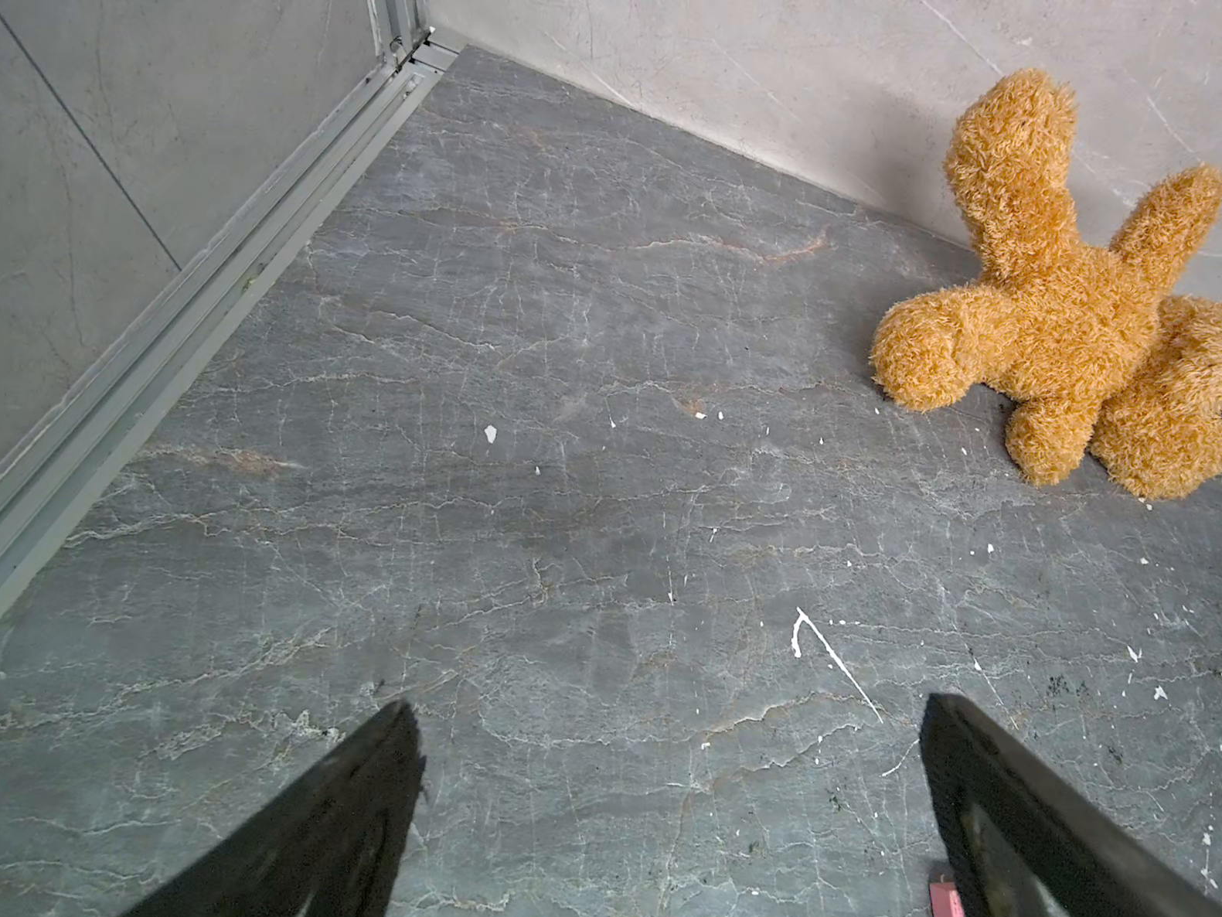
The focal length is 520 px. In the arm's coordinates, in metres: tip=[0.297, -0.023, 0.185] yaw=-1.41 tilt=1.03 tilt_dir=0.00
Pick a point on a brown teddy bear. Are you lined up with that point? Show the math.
Brown teddy bear: at (1196, 407)
Where the gripper would land, going straight down: (583, 758)
Offset right in the image ≈ 0.374 m
Offset up in the image ≈ 0.189 m
Image right, in the arm's axes = (cos(yaw), sin(yaw)) = (cos(-1.41), sin(-1.41)) = (0.160, -0.987)
Image up, in the arm's axes = (-sin(yaw), cos(yaw)) = (0.987, 0.160)
Move = offset right × image right + offset up × image up = 0.374 × (0.160, -0.987) + 0.189 × (0.987, 0.160) = (0.246, -0.339) m
Target = tip + move = (0.297, -0.023) + (0.246, -0.339) = (0.543, -0.362) m
Length of the move = √(0.246² + (-0.339)²) = 0.419 m
Lined up (within 0.02 m)? 0.419 ≥ 0.02, so no
